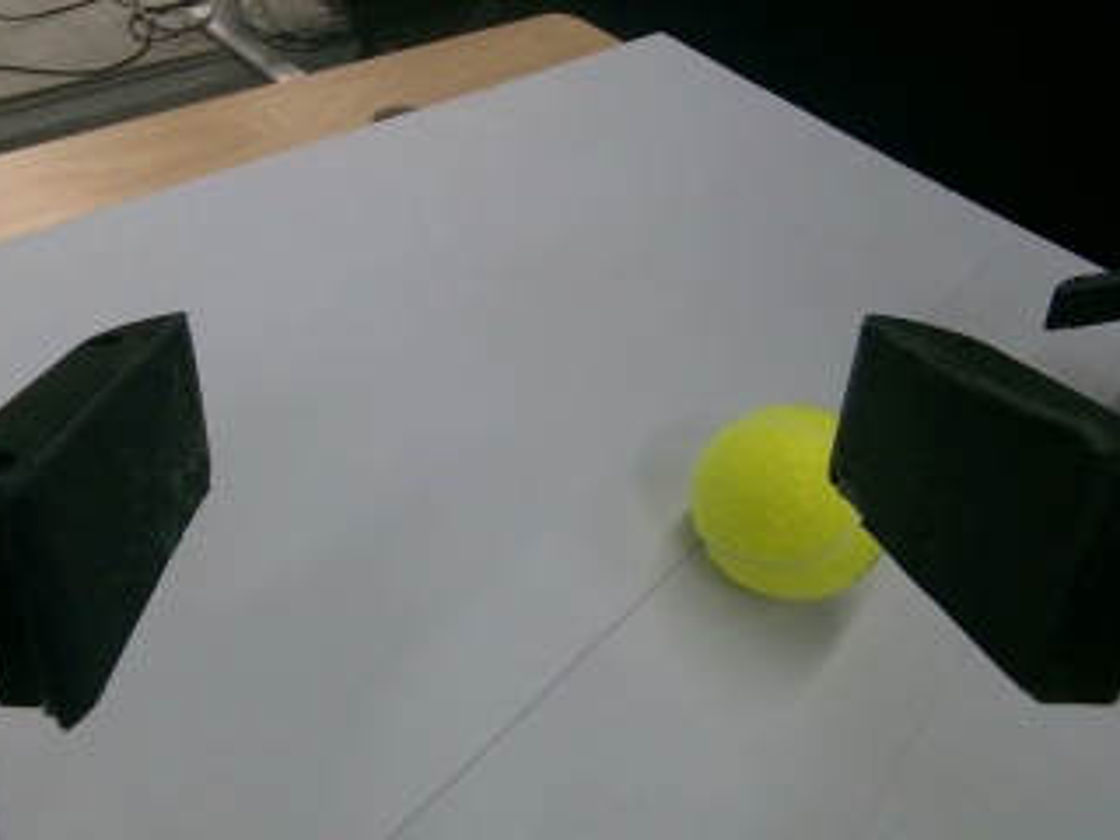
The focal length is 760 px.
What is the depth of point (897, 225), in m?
0.465
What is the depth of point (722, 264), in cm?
40.8
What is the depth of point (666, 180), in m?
0.457
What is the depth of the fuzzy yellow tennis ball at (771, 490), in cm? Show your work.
Real span ~ 6.1 cm
Edges: (746, 418), (808, 597)
Apparent span = sqrt((808 - 746)**2 + (597 - 418)**2) = 189 px
Distance = focal length * real span / apparent span = 760 * 6.1 / 189 = 24.5 cm
